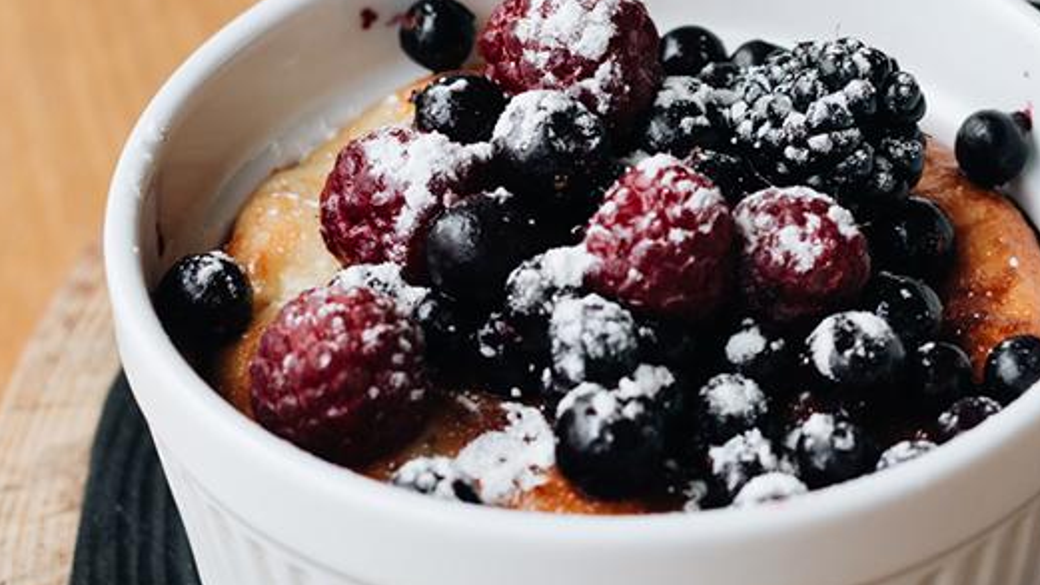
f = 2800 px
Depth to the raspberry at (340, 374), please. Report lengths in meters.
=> 0.260m.
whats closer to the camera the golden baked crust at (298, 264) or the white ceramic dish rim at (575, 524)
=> The white ceramic dish rim.
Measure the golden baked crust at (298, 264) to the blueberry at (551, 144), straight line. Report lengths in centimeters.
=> 3.5cm.
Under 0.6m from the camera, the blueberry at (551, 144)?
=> Yes.
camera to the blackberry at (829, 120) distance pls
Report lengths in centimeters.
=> 27.9cm.
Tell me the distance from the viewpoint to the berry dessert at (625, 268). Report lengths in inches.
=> 10.3in.
